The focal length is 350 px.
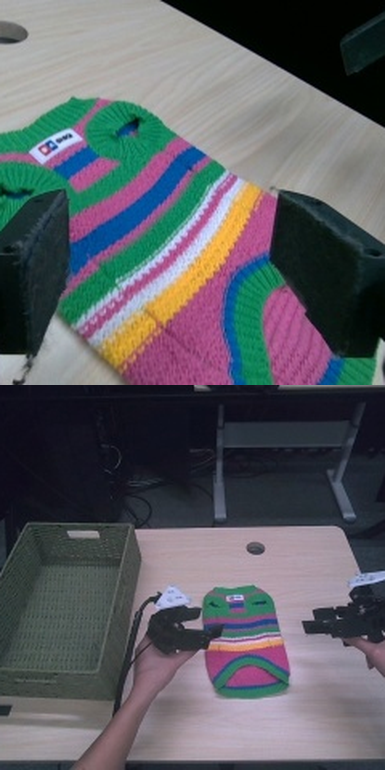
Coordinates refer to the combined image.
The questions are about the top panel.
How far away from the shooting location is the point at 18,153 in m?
0.22

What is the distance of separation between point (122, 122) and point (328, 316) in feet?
0.74

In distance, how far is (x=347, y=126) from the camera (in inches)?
15.63

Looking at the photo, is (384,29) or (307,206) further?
(384,29)

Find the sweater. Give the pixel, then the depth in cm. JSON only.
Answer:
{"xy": [163, 233], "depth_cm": 21.7}

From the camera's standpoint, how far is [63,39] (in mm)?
351

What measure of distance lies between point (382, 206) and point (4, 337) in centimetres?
32.0

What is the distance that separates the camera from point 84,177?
0.23 metres

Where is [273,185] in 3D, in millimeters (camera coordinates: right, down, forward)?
(64, -6, 294)

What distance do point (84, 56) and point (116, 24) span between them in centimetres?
9.4

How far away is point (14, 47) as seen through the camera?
316mm

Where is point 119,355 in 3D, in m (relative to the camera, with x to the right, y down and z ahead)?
(-0.035, 0.078, 0.162)

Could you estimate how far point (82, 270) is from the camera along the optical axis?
0.597 ft

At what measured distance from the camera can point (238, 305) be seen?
20.1 centimetres

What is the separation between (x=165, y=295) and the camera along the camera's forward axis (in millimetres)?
190

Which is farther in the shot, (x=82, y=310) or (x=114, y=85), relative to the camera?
(x=114, y=85)

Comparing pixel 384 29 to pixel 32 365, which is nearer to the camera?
pixel 32 365

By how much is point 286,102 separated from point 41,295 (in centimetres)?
36.7
